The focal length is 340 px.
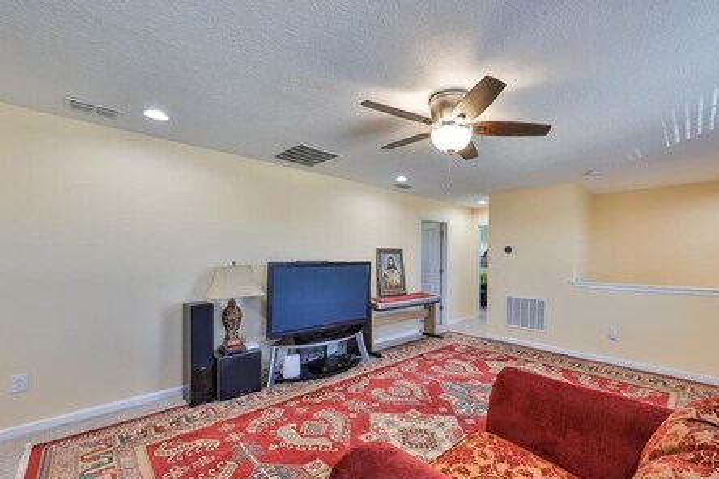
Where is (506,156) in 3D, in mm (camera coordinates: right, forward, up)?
(1496, 3223, 820)

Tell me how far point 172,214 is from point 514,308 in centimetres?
433

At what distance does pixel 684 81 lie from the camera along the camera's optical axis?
174 cm

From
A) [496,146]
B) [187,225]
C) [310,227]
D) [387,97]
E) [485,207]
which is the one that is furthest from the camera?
[485,207]

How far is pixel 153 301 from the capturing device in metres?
3.36

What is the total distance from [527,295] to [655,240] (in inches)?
77.0

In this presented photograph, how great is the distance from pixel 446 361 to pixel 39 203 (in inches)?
154

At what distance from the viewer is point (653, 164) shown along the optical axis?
3.19m

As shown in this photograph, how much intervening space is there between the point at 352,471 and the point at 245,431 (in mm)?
1990

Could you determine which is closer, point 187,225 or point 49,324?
point 49,324

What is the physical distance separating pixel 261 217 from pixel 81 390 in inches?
80.2

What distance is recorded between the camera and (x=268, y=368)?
152 inches

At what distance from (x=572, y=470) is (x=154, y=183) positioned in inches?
146

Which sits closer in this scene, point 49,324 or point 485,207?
point 49,324

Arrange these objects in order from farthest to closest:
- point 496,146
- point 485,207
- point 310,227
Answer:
point 485,207
point 310,227
point 496,146

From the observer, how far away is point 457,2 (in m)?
1.38

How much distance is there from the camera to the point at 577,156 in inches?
122

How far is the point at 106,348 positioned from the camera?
10.4ft

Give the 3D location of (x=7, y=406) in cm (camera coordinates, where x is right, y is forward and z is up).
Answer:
(-243, 284, -121)

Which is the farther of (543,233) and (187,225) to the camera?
(543,233)

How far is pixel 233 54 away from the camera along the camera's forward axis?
6.37ft

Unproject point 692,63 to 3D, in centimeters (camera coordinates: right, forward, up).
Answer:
(178, 158, 93)

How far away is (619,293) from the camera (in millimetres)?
3671
